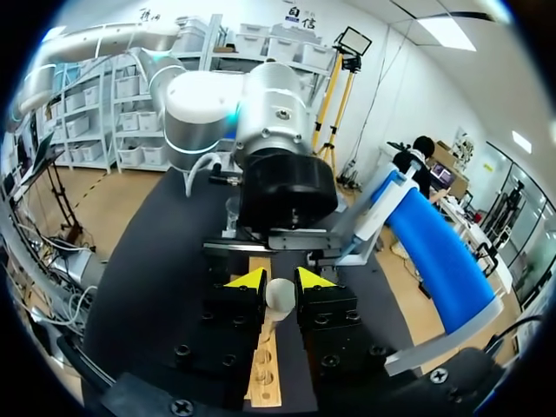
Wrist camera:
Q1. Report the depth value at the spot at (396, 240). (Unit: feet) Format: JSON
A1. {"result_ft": 6}

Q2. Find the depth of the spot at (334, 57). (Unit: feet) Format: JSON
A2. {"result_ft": 4}

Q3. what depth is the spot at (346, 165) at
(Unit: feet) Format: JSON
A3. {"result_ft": 8}

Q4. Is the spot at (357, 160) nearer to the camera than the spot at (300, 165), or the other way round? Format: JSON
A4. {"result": "spot at (300, 165)"}

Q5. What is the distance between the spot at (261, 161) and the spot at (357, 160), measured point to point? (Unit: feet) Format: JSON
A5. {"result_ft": 9}

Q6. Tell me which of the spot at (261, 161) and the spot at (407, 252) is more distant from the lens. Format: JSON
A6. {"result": "spot at (407, 252)"}

